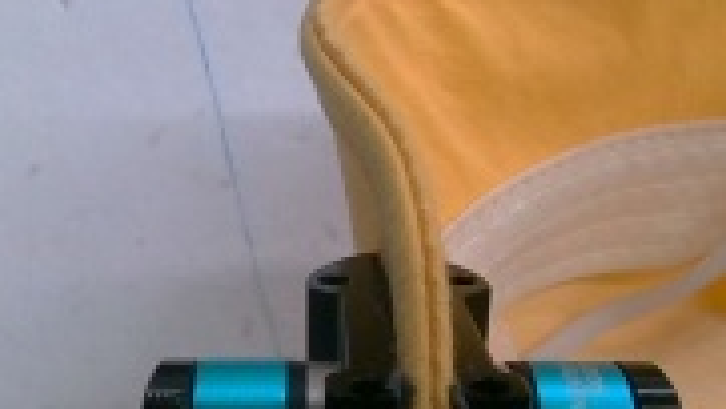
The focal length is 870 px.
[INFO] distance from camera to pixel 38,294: 171mm.
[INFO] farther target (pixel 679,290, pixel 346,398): Pixel 679,290.
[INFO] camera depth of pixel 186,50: 229mm.
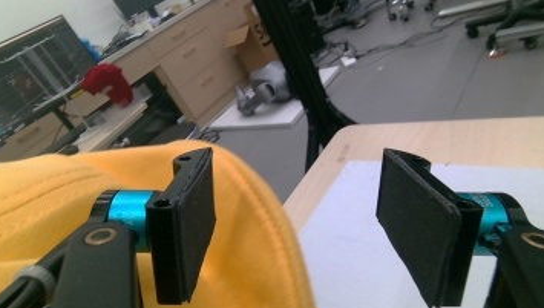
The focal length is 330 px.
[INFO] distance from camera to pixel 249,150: 2094mm.
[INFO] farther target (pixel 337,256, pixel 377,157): Pixel 377,157.
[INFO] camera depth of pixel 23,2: 2427mm.
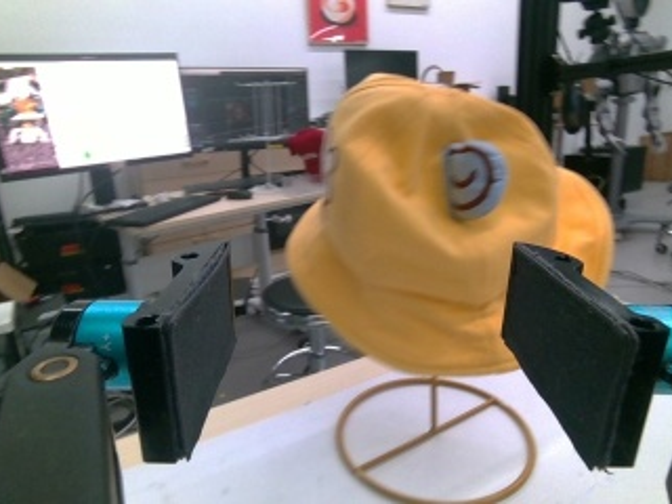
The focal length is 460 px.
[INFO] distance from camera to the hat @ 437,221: 245mm.
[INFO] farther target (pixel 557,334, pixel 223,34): Pixel 223,34.
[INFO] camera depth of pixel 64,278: 2413mm.
